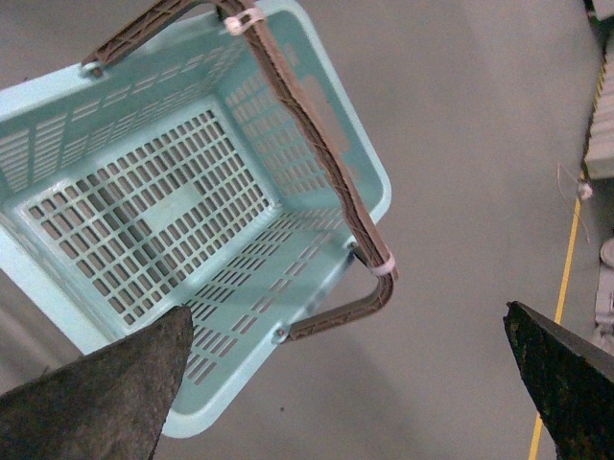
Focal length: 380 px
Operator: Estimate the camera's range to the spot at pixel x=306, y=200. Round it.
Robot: 23in
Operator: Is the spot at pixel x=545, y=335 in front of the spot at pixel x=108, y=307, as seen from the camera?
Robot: Yes
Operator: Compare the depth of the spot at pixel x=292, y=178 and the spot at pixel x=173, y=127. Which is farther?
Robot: The spot at pixel x=292, y=178
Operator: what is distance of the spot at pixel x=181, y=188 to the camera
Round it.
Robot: 20in
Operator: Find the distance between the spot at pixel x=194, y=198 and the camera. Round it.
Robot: 21in
